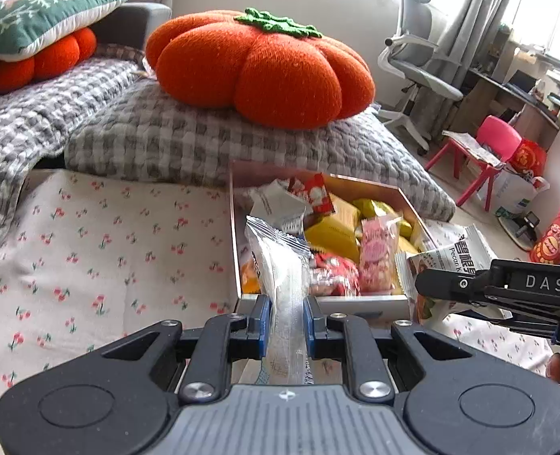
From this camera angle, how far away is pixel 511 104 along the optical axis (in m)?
1.472

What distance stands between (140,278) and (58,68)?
1.605ft

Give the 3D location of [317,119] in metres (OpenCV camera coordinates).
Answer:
(0.047, -0.136, 0.359)

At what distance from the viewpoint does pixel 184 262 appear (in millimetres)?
285

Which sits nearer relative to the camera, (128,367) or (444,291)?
(128,367)

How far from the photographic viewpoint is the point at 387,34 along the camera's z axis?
181.1cm

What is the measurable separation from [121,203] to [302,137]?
0.259m

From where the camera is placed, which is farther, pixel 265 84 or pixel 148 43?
pixel 148 43

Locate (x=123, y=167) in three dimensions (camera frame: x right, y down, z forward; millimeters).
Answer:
(-194, -75, 330)

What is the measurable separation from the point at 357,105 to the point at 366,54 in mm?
1969

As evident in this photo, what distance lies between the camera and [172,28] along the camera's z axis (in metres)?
0.352

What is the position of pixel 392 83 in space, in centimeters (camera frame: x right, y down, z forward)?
(88.6, -114.8, 205.1)

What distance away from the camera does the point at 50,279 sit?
0.220 meters

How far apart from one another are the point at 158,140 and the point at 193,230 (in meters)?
0.125

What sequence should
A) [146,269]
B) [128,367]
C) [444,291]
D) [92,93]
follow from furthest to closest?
1. [92,93]
2. [146,269]
3. [444,291]
4. [128,367]

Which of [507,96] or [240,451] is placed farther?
[507,96]

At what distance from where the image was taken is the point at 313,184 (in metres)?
0.333

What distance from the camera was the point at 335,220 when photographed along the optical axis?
320 millimetres

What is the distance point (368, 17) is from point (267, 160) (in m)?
2.074

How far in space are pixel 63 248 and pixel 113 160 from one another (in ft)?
0.422

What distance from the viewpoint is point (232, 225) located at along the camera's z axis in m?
0.273

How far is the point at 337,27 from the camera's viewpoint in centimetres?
176.8

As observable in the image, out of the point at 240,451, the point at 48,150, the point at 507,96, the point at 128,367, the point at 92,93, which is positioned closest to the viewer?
the point at 240,451
